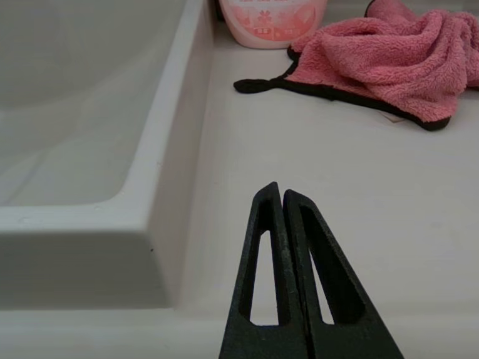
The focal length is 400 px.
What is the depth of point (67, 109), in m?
0.409
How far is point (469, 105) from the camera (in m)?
0.324
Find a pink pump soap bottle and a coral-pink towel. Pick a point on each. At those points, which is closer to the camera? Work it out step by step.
Pink pump soap bottle: pixel (272, 14), depth: about 38.2 cm
Coral-pink towel: pixel (399, 58), depth: about 29.8 cm
Depths: 29.8 < 38.2
Answer: coral-pink towel
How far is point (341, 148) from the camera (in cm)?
28.6
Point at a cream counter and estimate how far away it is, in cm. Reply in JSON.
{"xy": [417, 195], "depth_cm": 25.2}
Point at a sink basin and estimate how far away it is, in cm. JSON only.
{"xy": [41, 114], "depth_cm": 41.5}
